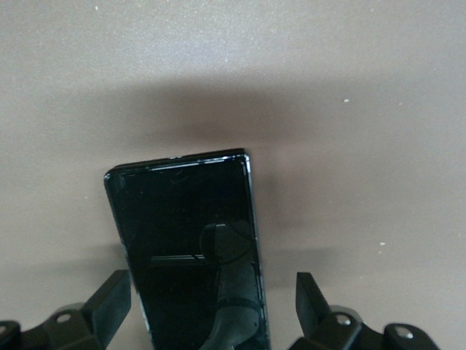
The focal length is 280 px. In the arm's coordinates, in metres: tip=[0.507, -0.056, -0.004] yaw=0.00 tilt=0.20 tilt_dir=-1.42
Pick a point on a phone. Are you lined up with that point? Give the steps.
Phone: at (189, 249)
Spot straight below the gripper: (216, 278)
Error right in the picture: about -0.013 m
Error up in the picture: about 0.026 m
Picture right, in the arm's axes = (cos(yaw), sin(yaw)) = (cos(0.00), sin(0.00)) = (1.000, 0.000)
Picture up, in the arm's axes = (-sin(yaw), cos(yaw)) = (0.000, 1.000)
Move = error right * picture right + error up * picture up = -0.013 * (1.000, 0.000) + 0.026 * (0.000, 1.000) = (-0.013, 0.026) m
Target = tip + move = (0.507, -0.056) + (-0.013, 0.026) = (0.494, -0.030) m
Distance to move = sqrt((-0.013)^2 + 0.026^2) = 0.029 m
Lined up (within 0.02 m)? 0.029 >= 0.02, so no
